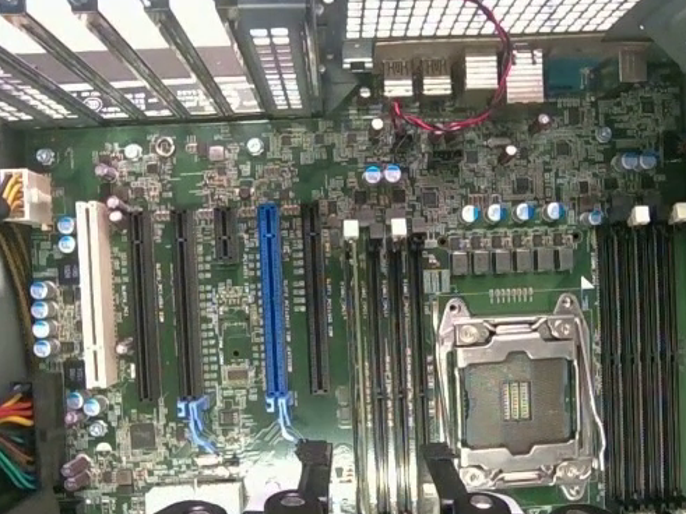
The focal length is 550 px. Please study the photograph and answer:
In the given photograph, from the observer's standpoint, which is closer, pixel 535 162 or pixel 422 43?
pixel 422 43

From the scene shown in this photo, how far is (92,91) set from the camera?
228 mm

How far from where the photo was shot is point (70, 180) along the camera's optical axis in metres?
0.268

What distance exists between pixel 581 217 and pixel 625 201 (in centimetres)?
2.1

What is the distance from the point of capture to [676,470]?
10.29 inches

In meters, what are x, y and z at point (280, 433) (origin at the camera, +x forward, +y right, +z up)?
(0.263, -0.031, -0.086)

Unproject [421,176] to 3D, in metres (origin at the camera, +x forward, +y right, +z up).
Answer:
(0.271, 0.038, 0.039)

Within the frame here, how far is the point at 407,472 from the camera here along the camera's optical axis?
0.858ft

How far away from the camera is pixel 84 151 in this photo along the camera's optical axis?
0.883 ft

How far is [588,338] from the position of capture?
266mm

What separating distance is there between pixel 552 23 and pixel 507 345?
141 millimetres

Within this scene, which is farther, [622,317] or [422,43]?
[622,317]

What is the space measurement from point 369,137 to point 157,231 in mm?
112

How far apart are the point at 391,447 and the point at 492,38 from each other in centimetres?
19.1

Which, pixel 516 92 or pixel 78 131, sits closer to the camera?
pixel 516 92

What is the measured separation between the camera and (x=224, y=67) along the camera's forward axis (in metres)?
0.209

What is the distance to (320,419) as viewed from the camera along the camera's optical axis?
0.866 feet

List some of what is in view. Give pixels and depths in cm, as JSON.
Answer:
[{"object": "socket", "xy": [517, 390], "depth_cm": 26.3}]
